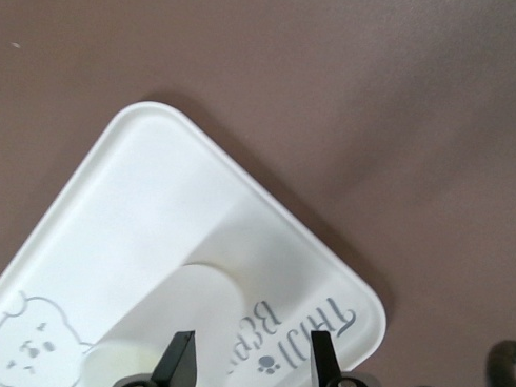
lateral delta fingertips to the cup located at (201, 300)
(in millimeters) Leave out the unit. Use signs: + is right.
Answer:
-34
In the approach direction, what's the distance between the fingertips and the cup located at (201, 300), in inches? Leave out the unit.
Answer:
3.1
